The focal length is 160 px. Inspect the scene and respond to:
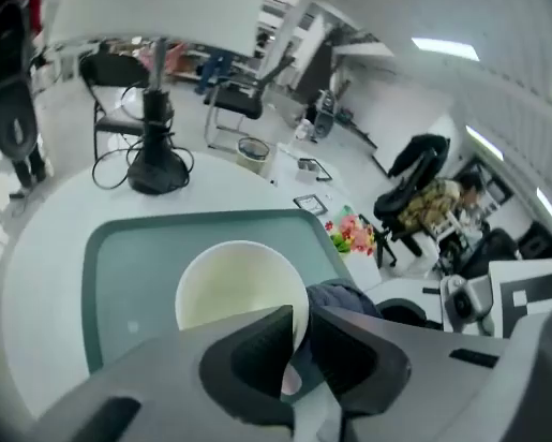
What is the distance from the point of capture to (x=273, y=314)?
0.093 meters

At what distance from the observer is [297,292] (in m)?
0.118

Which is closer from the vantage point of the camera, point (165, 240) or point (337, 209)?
point (165, 240)

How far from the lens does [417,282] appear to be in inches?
4.06

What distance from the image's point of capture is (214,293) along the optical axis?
124mm

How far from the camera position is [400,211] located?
1055 millimetres

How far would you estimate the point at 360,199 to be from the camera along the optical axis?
2.097 metres

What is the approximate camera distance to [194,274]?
0.378 feet

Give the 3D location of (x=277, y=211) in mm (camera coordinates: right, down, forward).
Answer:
(2, -16, 276)

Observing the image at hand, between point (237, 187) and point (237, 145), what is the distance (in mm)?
964

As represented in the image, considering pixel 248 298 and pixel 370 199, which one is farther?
pixel 370 199

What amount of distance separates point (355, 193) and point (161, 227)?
235.4 centimetres

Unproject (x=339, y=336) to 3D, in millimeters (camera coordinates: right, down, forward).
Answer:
(33, 63, 72)

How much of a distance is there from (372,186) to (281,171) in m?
2.549

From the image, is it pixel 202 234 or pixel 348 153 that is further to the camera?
pixel 348 153

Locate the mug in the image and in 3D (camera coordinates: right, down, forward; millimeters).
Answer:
(229, 288), at (-39, 55, 129)

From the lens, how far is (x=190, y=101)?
1.999m

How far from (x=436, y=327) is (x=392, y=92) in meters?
5.584
